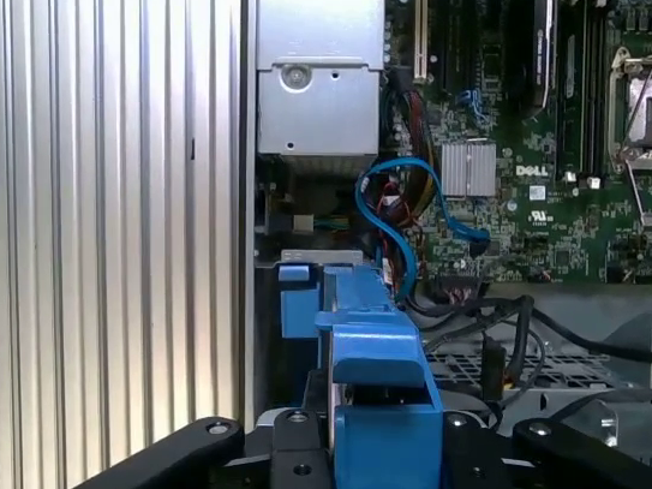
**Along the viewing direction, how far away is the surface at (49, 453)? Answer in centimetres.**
41.3 cm.

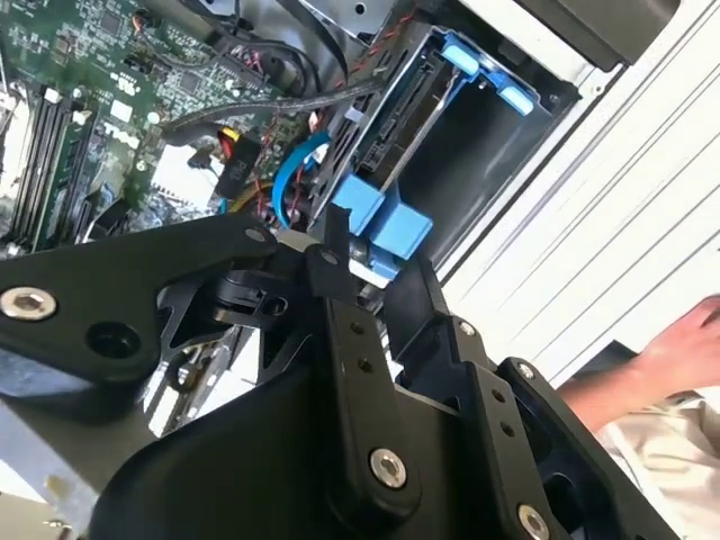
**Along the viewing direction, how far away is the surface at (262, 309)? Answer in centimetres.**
10.7 cm.

